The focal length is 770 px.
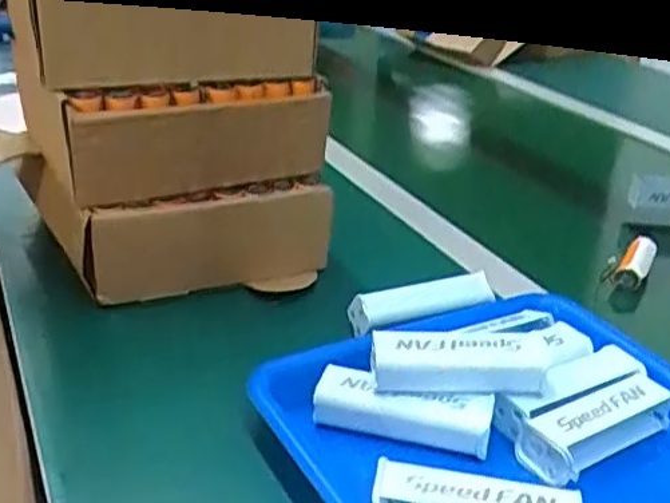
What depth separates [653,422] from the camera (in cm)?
45.0

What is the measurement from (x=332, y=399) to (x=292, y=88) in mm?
240

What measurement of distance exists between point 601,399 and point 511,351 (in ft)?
0.192

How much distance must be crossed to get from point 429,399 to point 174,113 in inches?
9.98

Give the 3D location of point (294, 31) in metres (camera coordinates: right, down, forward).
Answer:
(-0.035, -0.193, 0.679)

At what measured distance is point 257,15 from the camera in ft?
1.851

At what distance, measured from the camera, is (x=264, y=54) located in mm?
649

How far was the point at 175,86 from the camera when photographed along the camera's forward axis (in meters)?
0.518

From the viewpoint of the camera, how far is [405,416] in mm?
437

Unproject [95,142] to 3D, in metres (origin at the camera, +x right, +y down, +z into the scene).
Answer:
(-0.154, -0.070, 0.504)

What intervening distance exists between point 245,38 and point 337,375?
27.1 cm

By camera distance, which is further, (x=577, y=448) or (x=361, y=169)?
(x=361, y=169)

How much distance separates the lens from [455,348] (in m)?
0.439

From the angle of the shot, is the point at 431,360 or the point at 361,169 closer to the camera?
the point at 431,360

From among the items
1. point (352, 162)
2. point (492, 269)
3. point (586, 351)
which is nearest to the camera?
point (586, 351)

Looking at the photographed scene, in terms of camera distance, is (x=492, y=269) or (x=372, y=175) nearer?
(x=372, y=175)

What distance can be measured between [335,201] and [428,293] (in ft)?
0.376

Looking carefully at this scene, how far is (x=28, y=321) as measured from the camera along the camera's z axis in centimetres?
56.5

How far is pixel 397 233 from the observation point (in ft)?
2.134

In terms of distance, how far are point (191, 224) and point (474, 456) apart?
0.257 m

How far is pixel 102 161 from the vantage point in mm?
537

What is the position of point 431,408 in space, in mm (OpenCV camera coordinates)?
(55, 89, 435)

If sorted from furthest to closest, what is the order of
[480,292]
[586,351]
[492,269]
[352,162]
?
1. [492,269]
2. [352,162]
3. [480,292]
4. [586,351]
